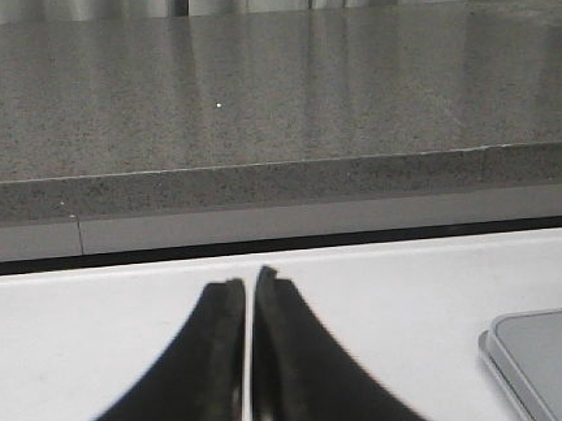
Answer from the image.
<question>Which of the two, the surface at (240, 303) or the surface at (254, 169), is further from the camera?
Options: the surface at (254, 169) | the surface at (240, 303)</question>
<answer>the surface at (254, 169)</answer>
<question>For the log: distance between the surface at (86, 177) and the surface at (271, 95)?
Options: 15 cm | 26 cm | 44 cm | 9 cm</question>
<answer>26 cm</answer>
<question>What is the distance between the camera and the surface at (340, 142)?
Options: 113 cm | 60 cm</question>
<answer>60 cm</answer>
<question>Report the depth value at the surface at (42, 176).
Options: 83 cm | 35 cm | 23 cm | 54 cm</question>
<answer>54 cm</answer>
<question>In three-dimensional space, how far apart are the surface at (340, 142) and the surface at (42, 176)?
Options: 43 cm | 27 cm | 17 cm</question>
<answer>27 cm</answer>
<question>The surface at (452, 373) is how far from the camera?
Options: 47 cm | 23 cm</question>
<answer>47 cm</answer>
